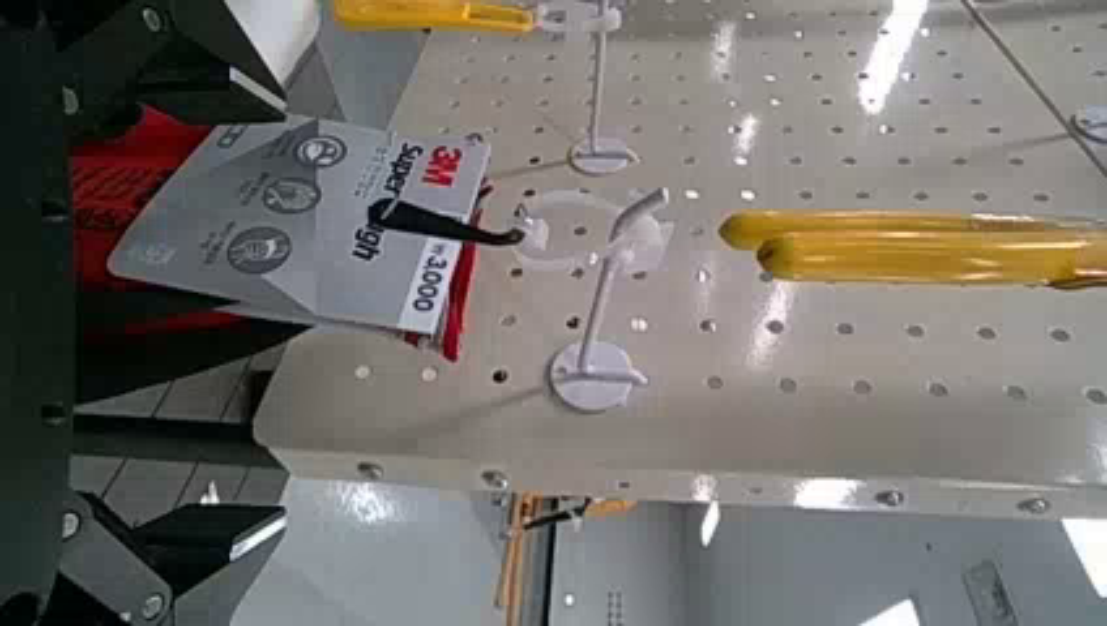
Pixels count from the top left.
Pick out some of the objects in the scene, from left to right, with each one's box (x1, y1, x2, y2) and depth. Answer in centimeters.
- white pegboard: [256, 0, 1107, 516]; 21.7 cm
- white pegboard hook: [548, 188, 668, 412]; 22.7 cm
- white pegboard hook: [569, 0, 640, 175]; 31.9 cm
- yellow handled tool: [721, 211, 1107, 290]; 13.3 cm

